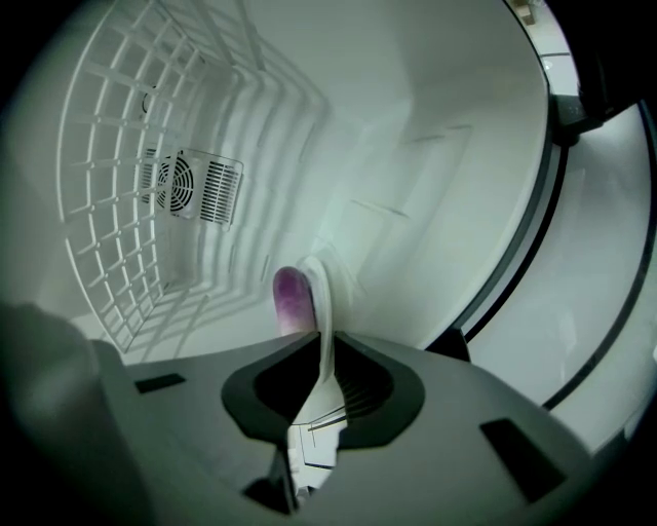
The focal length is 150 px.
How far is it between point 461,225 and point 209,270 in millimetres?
334

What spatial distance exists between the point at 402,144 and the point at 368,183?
5.4 cm

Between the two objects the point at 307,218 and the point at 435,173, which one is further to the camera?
the point at 307,218

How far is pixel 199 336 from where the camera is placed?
0.175 meters

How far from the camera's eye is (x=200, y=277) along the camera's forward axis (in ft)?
0.793

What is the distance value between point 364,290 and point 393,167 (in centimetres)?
11.1

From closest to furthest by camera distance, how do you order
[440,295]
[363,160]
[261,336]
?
[440,295] → [363,160] → [261,336]

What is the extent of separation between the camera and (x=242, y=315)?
241 mm

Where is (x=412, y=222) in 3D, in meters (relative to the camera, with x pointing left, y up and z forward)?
(-0.055, 0.025, 0.094)

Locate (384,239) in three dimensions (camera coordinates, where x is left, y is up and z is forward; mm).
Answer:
(-43, 15, 115)

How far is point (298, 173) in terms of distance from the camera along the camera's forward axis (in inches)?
7.78

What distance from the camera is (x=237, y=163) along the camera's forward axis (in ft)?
0.578

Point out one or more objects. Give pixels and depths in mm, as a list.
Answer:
- eggplant (293, 298): 168 mm
- fan vent (195, 187): 171 mm

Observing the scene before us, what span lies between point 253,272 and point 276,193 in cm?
14.1

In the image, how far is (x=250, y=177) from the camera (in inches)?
7.46

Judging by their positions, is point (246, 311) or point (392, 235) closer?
point (392, 235)

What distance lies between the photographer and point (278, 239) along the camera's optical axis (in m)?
0.240

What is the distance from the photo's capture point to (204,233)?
0.210m
